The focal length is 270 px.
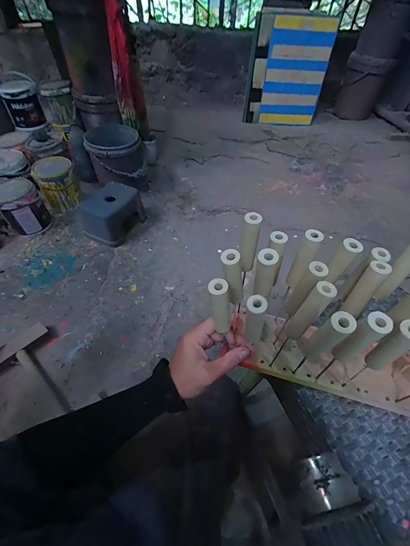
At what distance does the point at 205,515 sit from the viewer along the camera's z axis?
42.2 cm

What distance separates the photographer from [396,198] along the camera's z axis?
1458 mm

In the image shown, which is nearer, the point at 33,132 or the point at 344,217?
the point at 344,217

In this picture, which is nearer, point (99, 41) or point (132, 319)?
point (132, 319)

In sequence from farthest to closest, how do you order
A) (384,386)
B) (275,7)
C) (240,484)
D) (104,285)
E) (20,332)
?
(275,7) → (104,285) → (20,332) → (240,484) → (384,386)

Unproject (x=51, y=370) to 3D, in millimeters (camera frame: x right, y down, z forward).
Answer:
(-509, 325, 893)

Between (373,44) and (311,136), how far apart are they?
744 millimetres

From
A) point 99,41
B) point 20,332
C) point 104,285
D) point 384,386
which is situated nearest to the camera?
point 384,386

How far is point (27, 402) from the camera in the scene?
32.49 inches

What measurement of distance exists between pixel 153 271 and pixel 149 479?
85.8cm

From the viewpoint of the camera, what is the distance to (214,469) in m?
0.470

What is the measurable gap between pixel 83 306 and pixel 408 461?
40.74 inches

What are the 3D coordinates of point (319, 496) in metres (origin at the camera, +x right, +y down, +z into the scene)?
(0.079, 0.156, 0.186)

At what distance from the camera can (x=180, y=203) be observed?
1550mm

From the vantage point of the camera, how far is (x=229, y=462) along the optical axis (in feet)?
1.636

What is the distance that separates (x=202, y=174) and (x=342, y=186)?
0.818 metres

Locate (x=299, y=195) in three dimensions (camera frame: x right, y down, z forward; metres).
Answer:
(0.527, -0.434, 1.559)

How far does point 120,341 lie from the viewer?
3.151 ft

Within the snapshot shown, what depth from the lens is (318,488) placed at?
18.9 cm

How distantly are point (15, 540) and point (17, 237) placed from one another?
1.436 meters

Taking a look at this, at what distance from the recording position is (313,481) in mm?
193

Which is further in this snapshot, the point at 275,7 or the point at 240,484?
the point at 275,7

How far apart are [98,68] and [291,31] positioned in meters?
1.324
